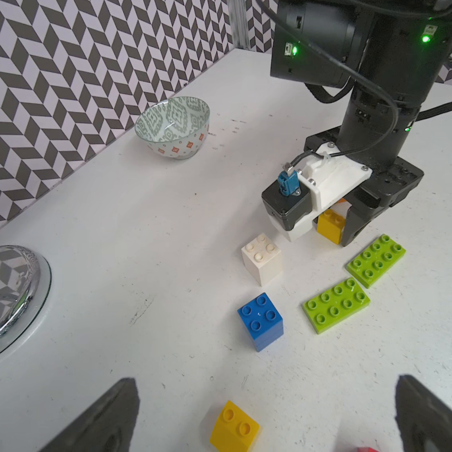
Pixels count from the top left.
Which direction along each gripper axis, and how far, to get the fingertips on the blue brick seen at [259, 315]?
Right by 0.4 in; down by 3.4 in; forward by 4.8 in.
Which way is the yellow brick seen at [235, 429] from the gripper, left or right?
Left.
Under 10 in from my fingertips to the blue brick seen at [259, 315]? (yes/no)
Yes.
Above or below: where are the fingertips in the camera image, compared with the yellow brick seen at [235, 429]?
Above.
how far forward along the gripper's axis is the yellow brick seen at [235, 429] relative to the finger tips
2.3 in.
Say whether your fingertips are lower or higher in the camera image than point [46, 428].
Higher.
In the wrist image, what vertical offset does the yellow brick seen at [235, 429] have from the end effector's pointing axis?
Down by 5.5 in.
